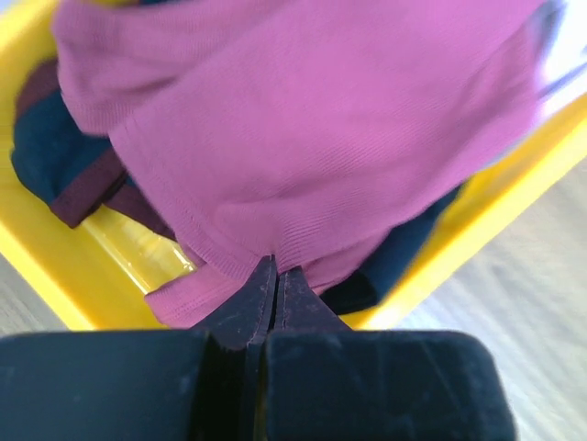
As for pixel (150,68) and pixel (302,38), the farther away is pixel (150,68).
Given pixel (149,276) and pixel (261,241), the farther one from the lens is pixel (149,276).
Out of pixel (488,18) and pixel (178,280), closest to the camera is pixel (488,18).
The distance separating pixel (488,18) and pixel (149,276) is roughly 9.3 inches.
From the lens, pixel (545,148) is about 7.4 inches away.
